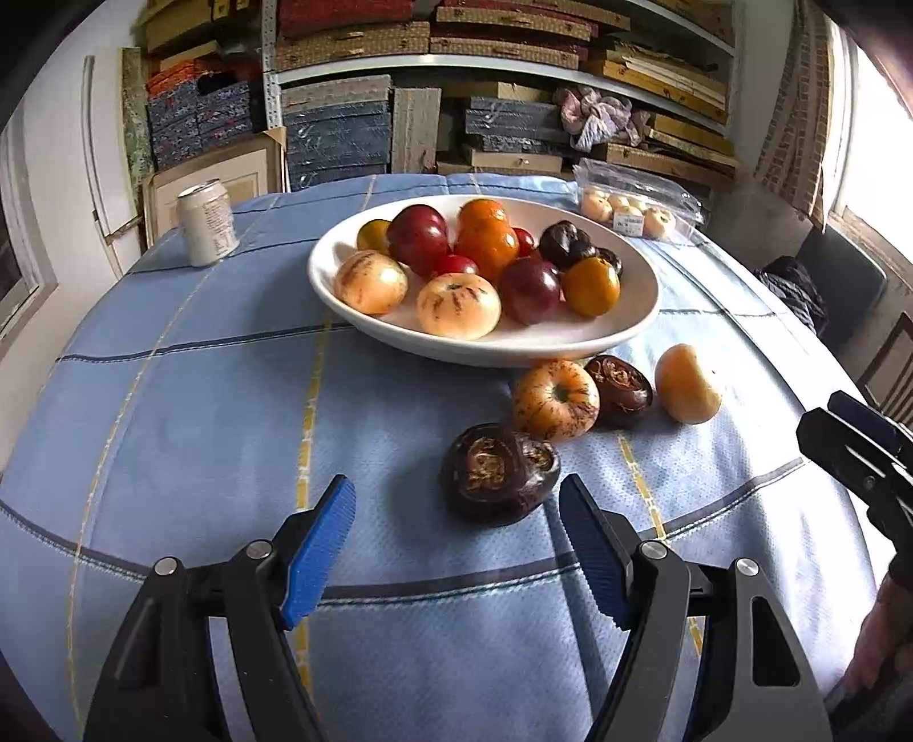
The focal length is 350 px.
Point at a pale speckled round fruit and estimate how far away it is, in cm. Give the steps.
Position in the image: (556, 399)
Endpoints: (511, 402), (599, 402)
Size in the image = 599 - 511 = 88 px
Real size ~ 4.0 cm
Depth = focal length * real size / size in the image = 350 * 4.0 / 88 = 15.9 cm
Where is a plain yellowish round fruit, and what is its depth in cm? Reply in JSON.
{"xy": [688, 384], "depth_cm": 15.5}
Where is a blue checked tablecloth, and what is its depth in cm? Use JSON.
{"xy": [170, 428], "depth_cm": 15.5}
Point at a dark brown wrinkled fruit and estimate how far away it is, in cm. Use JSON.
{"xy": [499, 472], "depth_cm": 13.0}
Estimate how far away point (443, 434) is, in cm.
16.6
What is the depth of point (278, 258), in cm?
29.5
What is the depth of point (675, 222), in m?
0.375
